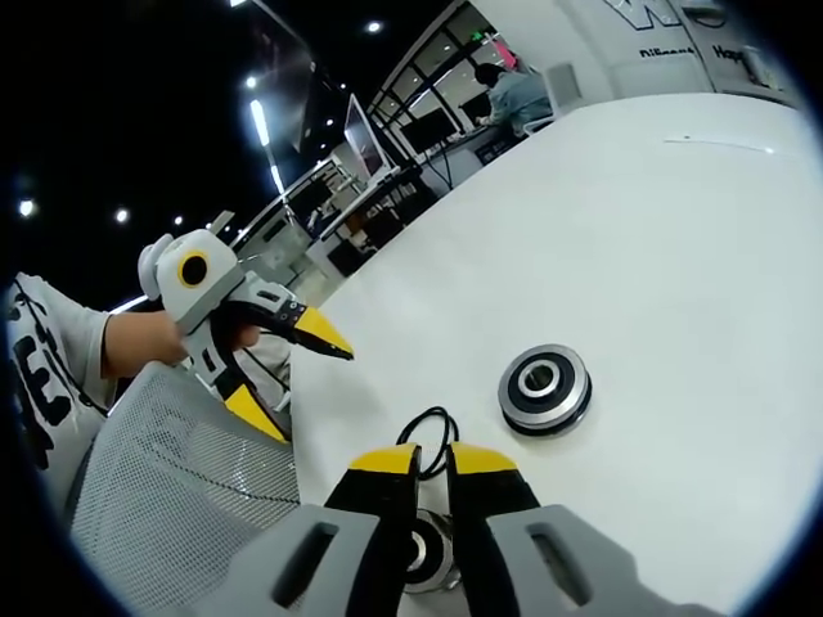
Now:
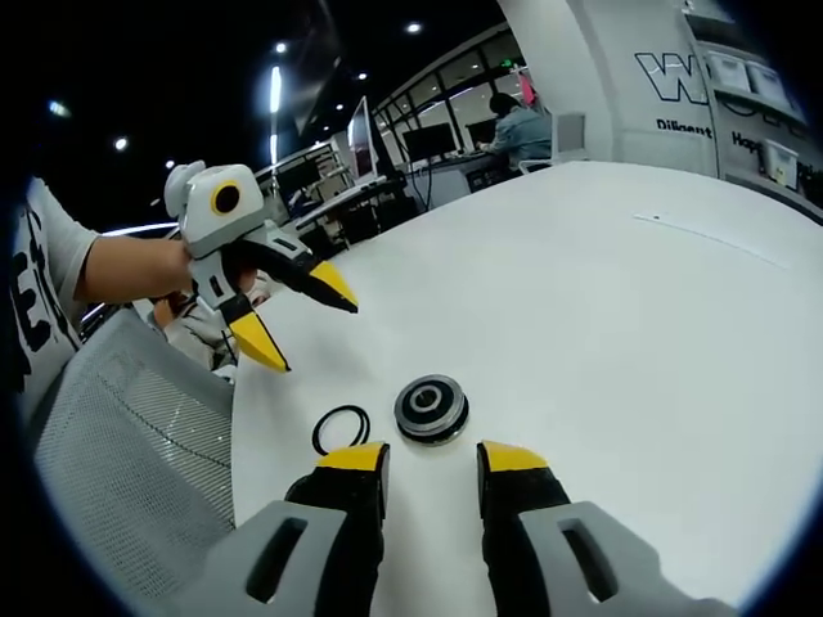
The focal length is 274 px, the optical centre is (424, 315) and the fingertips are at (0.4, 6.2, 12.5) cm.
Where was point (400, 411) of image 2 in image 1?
[507, 400]
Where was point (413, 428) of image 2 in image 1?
[527, 420]
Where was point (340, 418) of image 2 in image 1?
[422, 426]
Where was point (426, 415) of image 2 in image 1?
[543, 400]
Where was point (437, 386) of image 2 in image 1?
[551, 359]
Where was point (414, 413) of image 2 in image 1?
[527, 399]
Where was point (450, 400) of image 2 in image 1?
[571, 376]
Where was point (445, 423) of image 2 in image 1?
[571, 407]
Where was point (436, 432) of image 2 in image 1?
[560, 420]
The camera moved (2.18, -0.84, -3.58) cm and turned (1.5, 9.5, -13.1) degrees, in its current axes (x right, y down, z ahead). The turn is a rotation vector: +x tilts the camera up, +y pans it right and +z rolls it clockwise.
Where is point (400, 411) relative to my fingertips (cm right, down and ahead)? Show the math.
Match in image 1: (507, 400)
Lens distortion: too large to triangulate
Estimated depth ≈ 15.2 cm
Right of the camera ≈ -1.4 cm
Down from the camera ≈ 5.6 cm
From the fingertips = (right, down, depth) - fingertips = (-1.4, 5.6, 15.2) - (0.4, 6.2, 12.5) = (-1.8, -0.6, 2.7) cm
Would closing now pinch that exact spot? no
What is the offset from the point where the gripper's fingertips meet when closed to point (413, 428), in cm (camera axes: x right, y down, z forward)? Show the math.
Match in image 1: (527, 420)
Lens distortion: too large to triangulate
Estimated depth ≈ 14.1 cm
Right of the camera ≈ -0.6 cm
Down from the camera ≈ 6.2 cm
From the fingertips = (right, down, depth) - fingertips = (-0.6, 6.2, 14.1) - (0.4, 6.2, 12.5) = (-1.0, 0.0, 1.6) cm
Would closing now pinch that exact spot? no
